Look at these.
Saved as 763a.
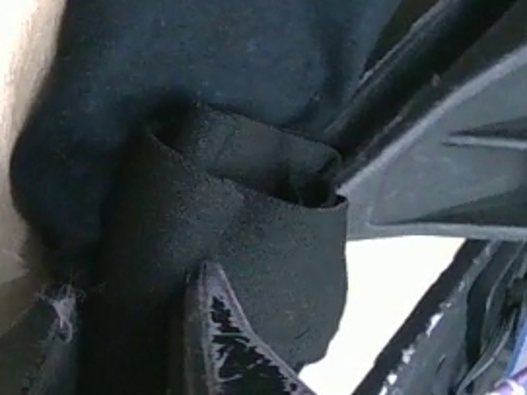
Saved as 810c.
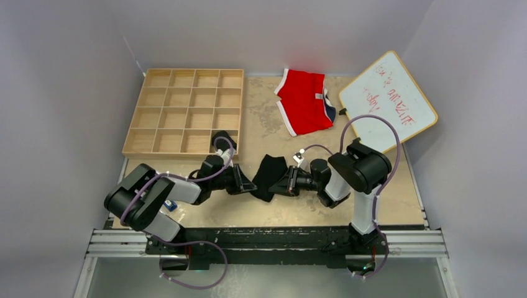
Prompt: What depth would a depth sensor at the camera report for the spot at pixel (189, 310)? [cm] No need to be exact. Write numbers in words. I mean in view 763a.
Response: twelve centimetres

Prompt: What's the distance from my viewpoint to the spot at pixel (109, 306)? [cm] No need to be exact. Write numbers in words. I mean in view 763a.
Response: fourteen centimetres

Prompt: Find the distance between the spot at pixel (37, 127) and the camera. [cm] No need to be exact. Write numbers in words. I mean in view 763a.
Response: thirteen centimetres

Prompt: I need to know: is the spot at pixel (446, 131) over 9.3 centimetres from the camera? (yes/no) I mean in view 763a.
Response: yes

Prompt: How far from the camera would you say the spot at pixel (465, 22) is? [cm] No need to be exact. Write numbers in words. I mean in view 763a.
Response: nineteen centimetres

